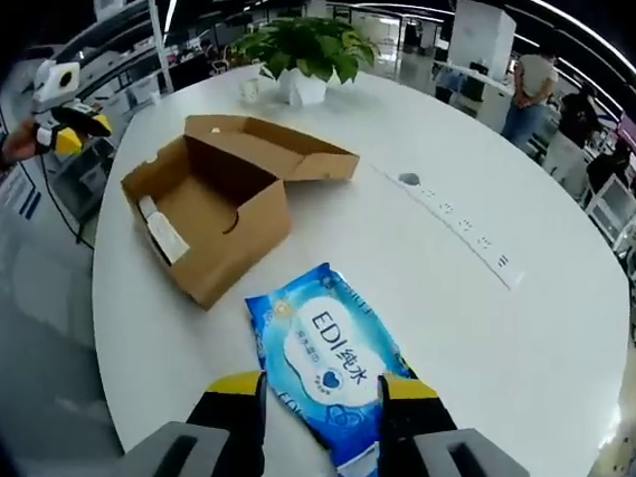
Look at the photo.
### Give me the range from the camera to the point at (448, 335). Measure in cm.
Depth: 22.4 centimetres.

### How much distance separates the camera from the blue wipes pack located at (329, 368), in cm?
The camera is 18.4 centimetres from the blue wipes pack located at (329, 368).

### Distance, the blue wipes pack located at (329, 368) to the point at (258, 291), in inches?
Close to 5.0 inches.

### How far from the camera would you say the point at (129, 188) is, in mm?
330 millimetres or so.

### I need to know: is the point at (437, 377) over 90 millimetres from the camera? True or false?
true

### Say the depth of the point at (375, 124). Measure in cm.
About 54.4 centimetres.

